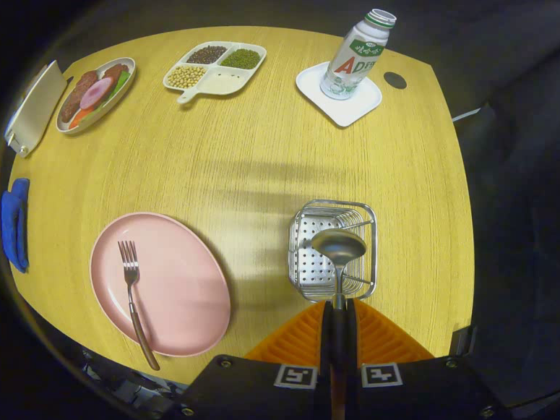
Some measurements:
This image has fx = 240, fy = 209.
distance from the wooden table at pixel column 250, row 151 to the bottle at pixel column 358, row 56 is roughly 21.1 cm
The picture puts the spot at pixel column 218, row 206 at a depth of 29.8 cm.
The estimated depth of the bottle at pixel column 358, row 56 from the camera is 24.2 cm.
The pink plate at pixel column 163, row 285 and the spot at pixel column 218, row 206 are 13.6 cm apart.
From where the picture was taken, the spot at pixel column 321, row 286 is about 27.3 cm away.
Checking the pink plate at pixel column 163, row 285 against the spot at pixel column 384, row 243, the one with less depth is the pink plate at pixel column 163, row 285.
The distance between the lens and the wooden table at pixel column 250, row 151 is 32.1 cm.
